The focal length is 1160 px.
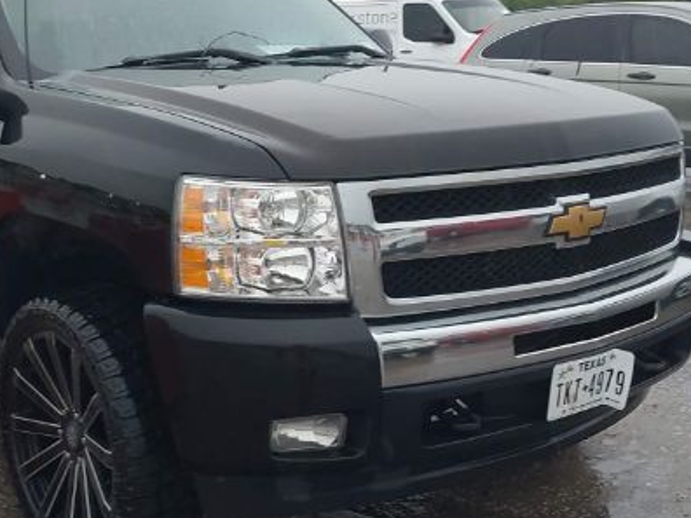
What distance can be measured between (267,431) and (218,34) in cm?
176

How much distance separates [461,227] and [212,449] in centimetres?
82

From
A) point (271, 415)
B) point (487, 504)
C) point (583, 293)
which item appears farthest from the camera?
point (487, 504)

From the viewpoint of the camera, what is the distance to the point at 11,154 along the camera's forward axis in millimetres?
3319

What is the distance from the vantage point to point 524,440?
309 cm

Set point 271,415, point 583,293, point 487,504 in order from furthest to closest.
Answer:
1. point 487,504
2. point 583,293
3. point 271,415

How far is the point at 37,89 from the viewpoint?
338 centimetres

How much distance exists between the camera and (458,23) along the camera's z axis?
16478mm

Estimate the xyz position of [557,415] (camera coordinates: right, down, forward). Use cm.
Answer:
(55, 41, 310)

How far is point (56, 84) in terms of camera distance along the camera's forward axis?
3.41 m

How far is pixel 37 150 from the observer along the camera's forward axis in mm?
3227

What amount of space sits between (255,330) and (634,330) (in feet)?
3.94

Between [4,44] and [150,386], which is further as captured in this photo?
[4,44]

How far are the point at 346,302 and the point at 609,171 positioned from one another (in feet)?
3.17

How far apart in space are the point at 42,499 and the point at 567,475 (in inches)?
71.3

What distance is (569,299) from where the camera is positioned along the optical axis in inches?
126

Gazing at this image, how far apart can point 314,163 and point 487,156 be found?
482 millimetres

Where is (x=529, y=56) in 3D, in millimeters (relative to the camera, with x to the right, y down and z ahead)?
(1670, -1849, 10696)

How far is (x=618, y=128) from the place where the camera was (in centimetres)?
338

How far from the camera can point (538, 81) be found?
151 inches

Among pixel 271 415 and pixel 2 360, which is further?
pixel 2 360

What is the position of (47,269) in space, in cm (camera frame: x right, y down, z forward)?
(-87, 3, 336)

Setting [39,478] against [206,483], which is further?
[39,478]
